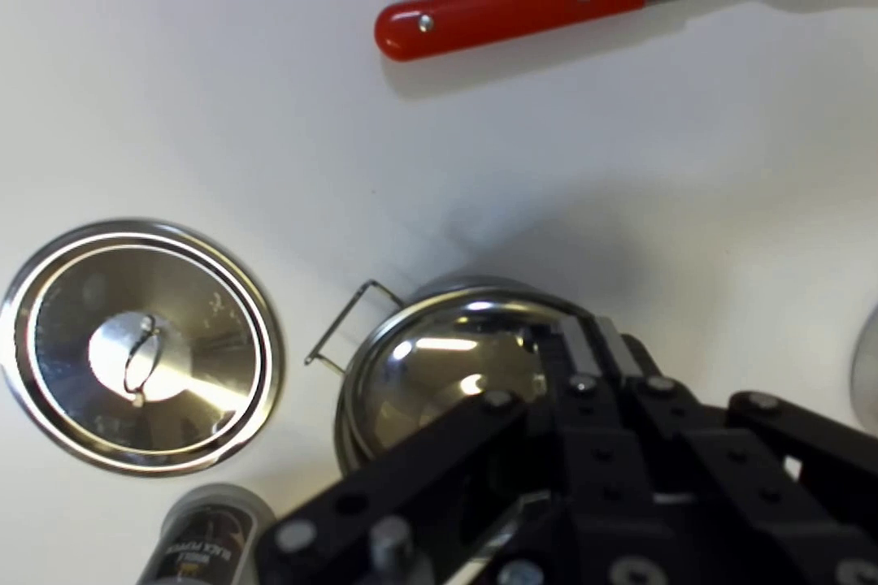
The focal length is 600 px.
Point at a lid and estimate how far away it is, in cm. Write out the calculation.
Position in the image: (138, 344)
Endpoints: (48, 245), (234, 452)
Apparent size = sqrt((234 - 48)^2 + (452 - 245)^2) = 278 px
True size: about 9.8 cm
Distance from the camera = focal length * true size / apparent size = 600 * 9.8 / 278 = 21.2 cm
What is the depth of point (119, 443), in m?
0.226
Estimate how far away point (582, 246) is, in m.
0.219
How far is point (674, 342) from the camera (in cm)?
23.2
